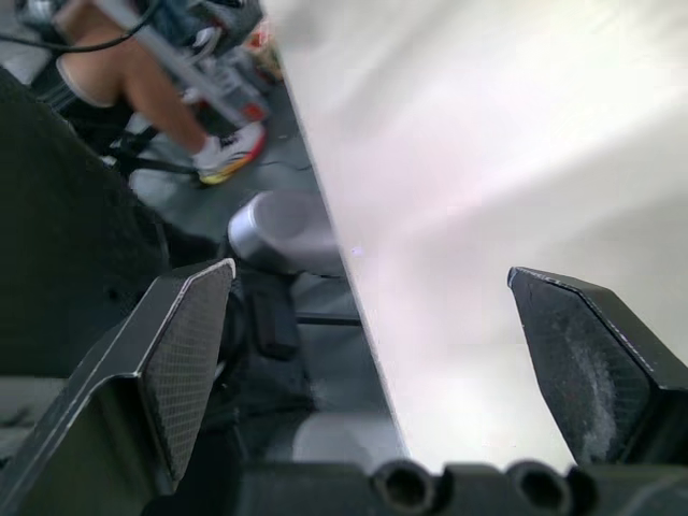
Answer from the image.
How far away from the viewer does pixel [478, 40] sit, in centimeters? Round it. Maybe 21 cm.
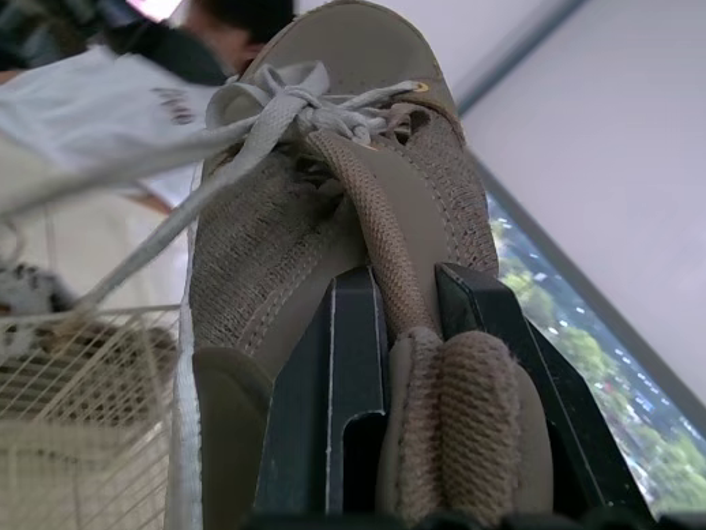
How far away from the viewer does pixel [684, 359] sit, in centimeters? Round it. Maybe 77 cm.
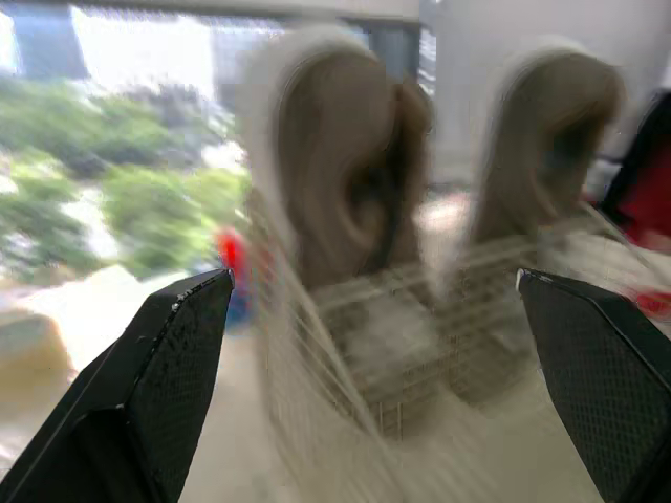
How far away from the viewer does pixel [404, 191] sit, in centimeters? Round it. Maybe 20 cm.
